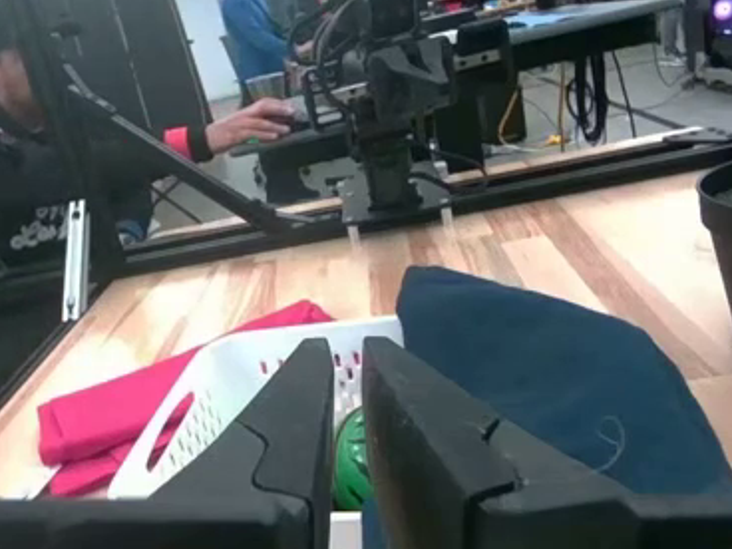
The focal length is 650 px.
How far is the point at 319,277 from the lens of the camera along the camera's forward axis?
0.666m

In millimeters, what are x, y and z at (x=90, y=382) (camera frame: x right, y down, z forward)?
(-241, 95, 541)

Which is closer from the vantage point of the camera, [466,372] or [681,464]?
[681,464]

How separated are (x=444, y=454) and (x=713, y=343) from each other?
0.422 metres

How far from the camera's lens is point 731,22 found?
378.7cm

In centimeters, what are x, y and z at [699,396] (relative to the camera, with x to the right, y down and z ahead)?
(18.5, 6.8, 39.0)

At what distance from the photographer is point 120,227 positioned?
0.789 m

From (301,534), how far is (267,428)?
19 mm

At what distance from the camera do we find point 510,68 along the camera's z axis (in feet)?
2.007

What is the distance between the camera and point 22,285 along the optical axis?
0.769m

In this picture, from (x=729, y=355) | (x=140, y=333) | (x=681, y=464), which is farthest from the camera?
(x=140, y=333)

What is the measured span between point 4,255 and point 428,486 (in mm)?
899

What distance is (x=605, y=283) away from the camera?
1.770 feet

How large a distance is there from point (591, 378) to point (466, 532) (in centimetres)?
23.1

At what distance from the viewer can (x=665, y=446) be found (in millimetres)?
254

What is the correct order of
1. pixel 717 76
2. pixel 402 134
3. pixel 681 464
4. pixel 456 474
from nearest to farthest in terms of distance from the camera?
1. pixel 456 474
2. pixel 681 464
3. pixel 402 134
4. pixel 717 76

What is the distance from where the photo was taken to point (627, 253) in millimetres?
583

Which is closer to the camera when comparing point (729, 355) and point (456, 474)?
point (456, 474)

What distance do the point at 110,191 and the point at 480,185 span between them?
1.483 feet

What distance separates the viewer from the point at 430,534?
7.7 centimetres

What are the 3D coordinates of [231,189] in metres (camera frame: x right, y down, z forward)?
(-0.162, -0.102, 0.760)

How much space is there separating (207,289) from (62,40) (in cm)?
33.8

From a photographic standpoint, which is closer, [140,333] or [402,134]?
[140,333]
